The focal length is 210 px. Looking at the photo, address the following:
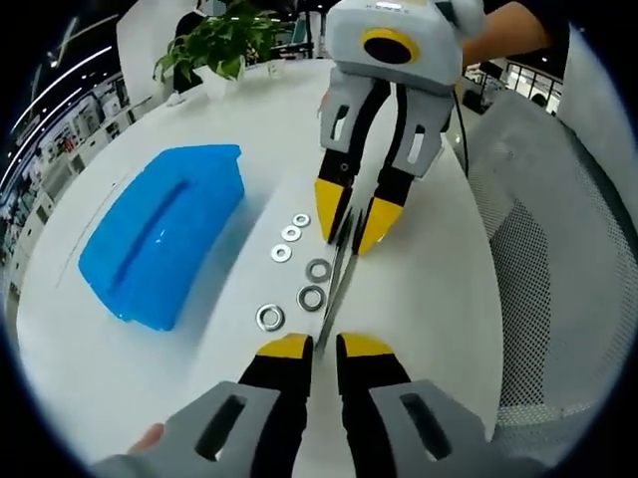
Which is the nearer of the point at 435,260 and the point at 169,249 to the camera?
the point at 169,249

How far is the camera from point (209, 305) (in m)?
0.133

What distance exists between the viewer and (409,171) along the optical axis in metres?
0.119

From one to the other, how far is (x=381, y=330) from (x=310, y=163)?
19.1 centimetres

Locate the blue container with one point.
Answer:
(131, 289)

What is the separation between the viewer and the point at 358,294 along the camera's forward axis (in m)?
0.140

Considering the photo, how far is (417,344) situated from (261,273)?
121 mm

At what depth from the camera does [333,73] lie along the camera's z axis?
11.0cm

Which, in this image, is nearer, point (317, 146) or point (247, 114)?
point (317, 146)

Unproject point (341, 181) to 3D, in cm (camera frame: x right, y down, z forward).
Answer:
(1.3, -3.9, 13.6)

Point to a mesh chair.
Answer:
(538,259)

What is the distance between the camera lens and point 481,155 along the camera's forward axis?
9.21 inches

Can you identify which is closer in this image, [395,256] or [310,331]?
[310,331]

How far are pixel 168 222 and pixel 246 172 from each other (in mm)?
106

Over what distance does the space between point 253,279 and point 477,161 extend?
34.0cm

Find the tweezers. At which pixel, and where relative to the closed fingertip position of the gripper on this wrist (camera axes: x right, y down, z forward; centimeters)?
(338,289), offset (0.8, -2.4, 2.7)

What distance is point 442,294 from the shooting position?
13.7 centimetres

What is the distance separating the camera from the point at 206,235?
15.4 cm

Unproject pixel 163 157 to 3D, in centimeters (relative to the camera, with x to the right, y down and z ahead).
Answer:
(-18.5, -9.6, 18.0)

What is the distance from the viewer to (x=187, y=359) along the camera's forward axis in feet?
0.351
